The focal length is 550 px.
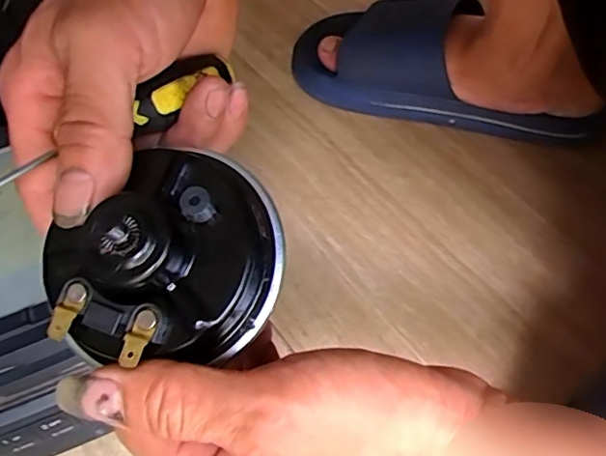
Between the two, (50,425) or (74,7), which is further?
(50,425)

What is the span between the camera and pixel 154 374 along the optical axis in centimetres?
16.7

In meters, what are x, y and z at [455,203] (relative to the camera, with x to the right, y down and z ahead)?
(0.123, -0.020, 0.444)

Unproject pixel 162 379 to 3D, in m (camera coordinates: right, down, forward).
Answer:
(-0.042, 0.045, 0.165)

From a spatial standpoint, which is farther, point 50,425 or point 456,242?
point 456,242

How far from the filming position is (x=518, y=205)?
444mm

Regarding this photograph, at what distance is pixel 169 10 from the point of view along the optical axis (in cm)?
19.6

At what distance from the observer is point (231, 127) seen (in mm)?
239

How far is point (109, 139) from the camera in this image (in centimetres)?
18.5

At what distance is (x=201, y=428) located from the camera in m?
0.159

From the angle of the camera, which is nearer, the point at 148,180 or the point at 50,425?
the point at 148,180

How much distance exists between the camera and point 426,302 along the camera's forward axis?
15.78 inches

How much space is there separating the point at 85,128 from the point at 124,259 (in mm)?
47

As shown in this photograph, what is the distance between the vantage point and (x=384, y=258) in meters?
0.426

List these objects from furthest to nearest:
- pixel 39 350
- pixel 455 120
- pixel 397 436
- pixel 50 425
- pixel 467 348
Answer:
pixel 455 120 > pixel 467 348 > pixel 50 425 > pixel 39 350 > pixel 397 436

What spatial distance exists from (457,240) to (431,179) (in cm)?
6.0

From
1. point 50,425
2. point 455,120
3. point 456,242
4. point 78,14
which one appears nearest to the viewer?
point 78,14

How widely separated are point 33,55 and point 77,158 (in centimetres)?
4.7

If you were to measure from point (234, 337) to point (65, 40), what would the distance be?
0.114 metres

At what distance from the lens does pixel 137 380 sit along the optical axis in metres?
0.167

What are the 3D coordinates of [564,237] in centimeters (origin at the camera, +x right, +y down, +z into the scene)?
(20.4, 0.7, 43.0)

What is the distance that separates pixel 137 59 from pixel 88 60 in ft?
0.054

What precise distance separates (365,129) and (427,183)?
0.082 m
